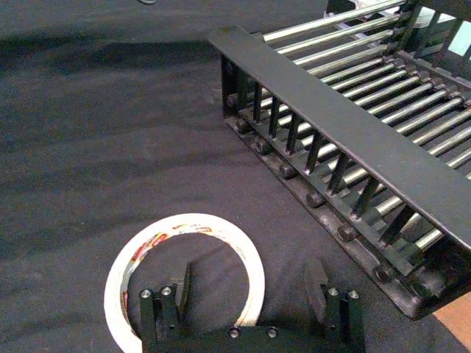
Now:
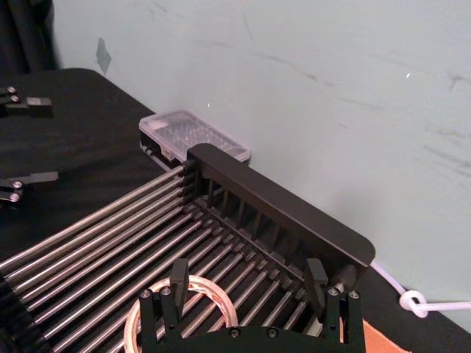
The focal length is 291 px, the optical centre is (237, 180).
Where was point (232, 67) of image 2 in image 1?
out of view
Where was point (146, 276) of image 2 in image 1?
[357, 100]
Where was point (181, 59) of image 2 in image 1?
out of view
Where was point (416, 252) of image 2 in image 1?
out of view
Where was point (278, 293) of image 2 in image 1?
out of view
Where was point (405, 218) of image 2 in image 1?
out of view
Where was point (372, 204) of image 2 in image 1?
out of view
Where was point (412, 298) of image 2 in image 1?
out of view
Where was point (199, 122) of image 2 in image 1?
out of view
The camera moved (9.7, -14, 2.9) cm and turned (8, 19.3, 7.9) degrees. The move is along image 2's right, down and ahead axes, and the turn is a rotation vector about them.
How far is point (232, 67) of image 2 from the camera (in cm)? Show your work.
Same point in image 1: out of view, so can't triangulate
Depth ≈ 38.9 cm
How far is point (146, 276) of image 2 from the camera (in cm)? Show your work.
Same point in image 1: (357, 100)
Lens distortion: small
Without the rotation = (357, 100) rotated by (-8, -19.3, -7.9) degrees = (243, 139)
Disparity in y = 139 - 276 = -137 px
Pixels from centre = 139 - 180 = -41 px
Depth = (focal length × move down - pixels from centre × move ahead) / disparity = (291 × (-14) - (-41) × 2.9) / (-137) = (-4074 - (-118.9)) / (-137) = -3955.1 / (-137) = 28.9 cm
